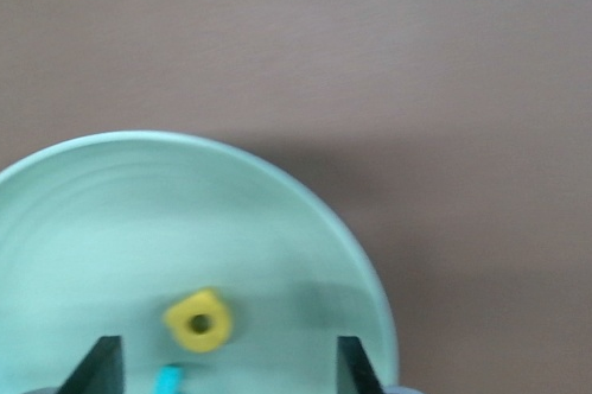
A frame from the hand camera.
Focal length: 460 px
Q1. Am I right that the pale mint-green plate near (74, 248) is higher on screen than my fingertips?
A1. yes

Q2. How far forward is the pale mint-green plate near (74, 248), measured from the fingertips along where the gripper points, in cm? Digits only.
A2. 3.8

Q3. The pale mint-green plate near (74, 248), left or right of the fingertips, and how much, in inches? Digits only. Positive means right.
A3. -2.8

